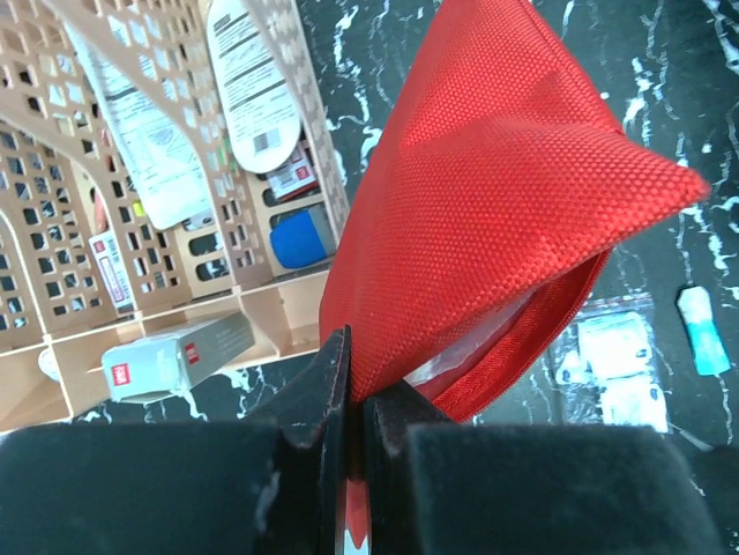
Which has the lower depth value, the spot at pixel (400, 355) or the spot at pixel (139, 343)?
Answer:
The spot at pixel (400, 355).
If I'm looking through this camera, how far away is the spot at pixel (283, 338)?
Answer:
15 in.
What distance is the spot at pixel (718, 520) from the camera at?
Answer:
15 in.
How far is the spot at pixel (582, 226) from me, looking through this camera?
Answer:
3 in.
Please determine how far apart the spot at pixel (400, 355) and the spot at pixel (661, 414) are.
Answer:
15 in.
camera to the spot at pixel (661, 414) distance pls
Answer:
15 in.
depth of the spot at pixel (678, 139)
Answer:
14 in.
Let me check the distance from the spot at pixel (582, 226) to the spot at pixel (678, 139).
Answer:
15 in.
